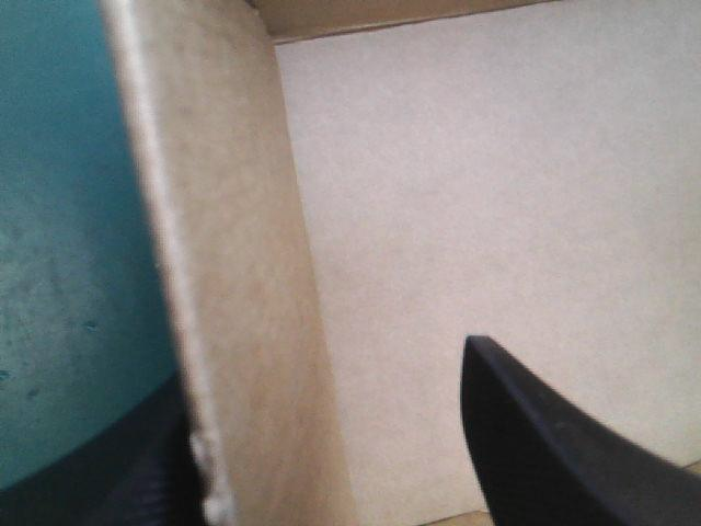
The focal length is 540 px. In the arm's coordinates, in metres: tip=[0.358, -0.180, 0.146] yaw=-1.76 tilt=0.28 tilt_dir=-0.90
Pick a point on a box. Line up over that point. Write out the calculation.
Box: pixel (495, 180)
Spot straight below the gripper: (315, 303)
Error right in the image ~ 0.063 m
Error up in the image ~ 0.039 m
Image right, in the arm's axes = (cos(yaw), sin(yaw)) = (cos(-1.76), sin(-1.76)) = (-0.188, -0.982)
Image up, in the arm's axes = (-sin(yaw), cos(yaw)) = (0.982, -0.188)
Move = error right * image right + error up * image up = 0.063 * (-0.188, -0.982) + 0.039 * (0.982, -0.188) = (0.026, -0.069) m
Goal = tip + move = (0.358, -0.180) + (0.026, -0.069) = (0.384, -0.249) m
Distance to move = sqrt(0.026**2 + (-0.069)**2) = 0.074 m
Already lined up (within 0.02 m)? 0.074 >= 0.02, so no
